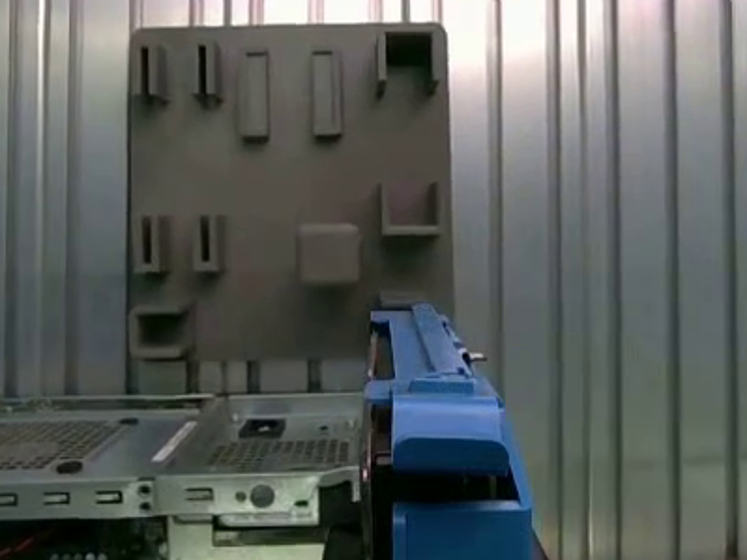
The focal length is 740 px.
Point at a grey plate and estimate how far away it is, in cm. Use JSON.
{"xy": [289, 193], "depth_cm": 47.8}
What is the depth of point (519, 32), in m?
0.494
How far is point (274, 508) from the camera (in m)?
0.312
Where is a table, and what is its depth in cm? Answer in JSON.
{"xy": [628, 139], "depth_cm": 49.4}
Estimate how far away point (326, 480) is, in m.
0.314
